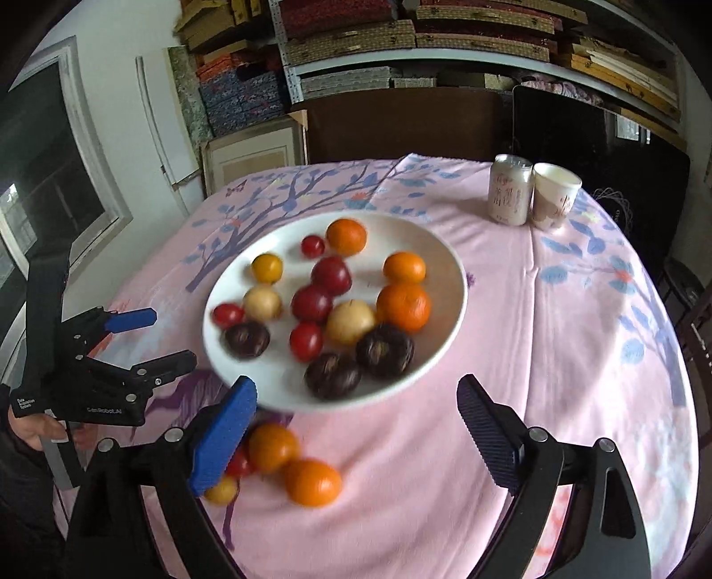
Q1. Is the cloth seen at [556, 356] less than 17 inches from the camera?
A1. Yes.

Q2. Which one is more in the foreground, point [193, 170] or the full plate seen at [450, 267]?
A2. The full plate seen at [450, 267].

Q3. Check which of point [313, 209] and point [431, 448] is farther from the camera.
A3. Point [313, 209].

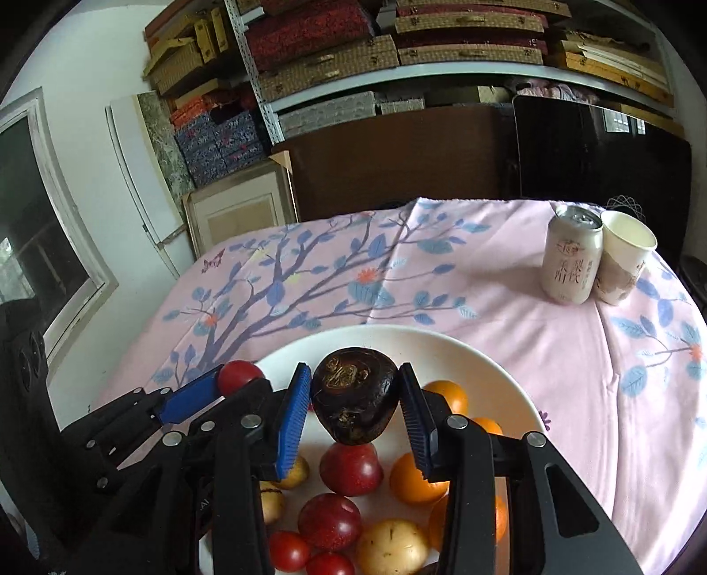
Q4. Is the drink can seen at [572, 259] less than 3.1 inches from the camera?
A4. No.

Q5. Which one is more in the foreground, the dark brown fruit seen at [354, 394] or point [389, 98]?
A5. The dark brown fruit seen at [354, 394].

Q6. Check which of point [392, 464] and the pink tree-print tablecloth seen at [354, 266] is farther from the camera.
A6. The pink tree-print tablecloth seen at [354, 266].

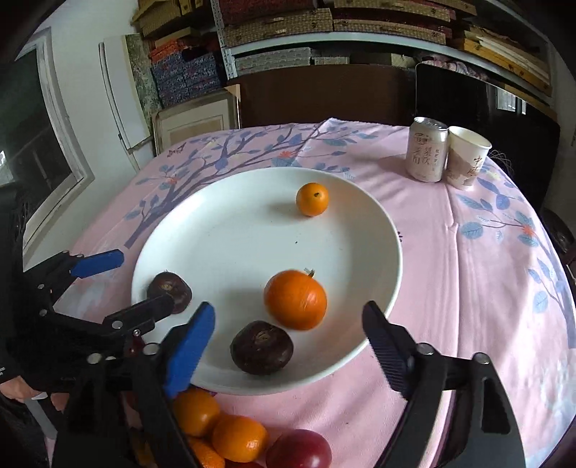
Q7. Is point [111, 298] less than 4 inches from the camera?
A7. No.

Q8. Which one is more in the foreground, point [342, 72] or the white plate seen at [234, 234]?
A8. The white plate seen at [234, 234].

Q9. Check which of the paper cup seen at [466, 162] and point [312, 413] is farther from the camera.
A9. The paper cup seen at [466, 162].

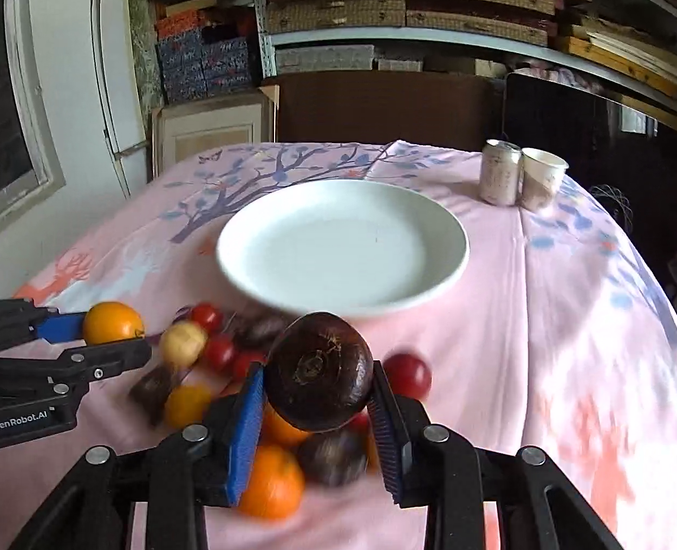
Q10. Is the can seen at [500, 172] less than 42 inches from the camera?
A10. Yes.

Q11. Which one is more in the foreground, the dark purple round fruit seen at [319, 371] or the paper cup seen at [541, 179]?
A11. The dark purple round fruit.

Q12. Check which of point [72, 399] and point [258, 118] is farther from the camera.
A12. Point [258, 118].

